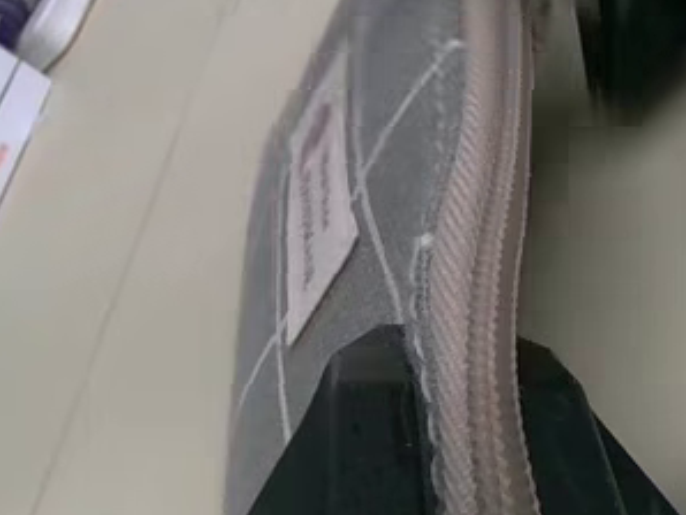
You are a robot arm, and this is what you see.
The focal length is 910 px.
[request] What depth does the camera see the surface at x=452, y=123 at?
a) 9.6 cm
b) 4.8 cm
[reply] a) 9.6 cm
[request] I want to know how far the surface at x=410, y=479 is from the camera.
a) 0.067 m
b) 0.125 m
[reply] a) 0.067 m
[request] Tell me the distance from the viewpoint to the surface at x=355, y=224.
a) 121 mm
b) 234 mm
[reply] a) 121 mm
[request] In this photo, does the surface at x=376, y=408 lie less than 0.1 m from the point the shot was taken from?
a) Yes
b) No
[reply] a) Yes
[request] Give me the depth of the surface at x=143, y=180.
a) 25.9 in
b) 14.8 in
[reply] b) 14.8 in
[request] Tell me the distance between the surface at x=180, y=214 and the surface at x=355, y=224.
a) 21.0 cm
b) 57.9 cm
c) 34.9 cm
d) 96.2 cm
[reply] a) 21.0 cm
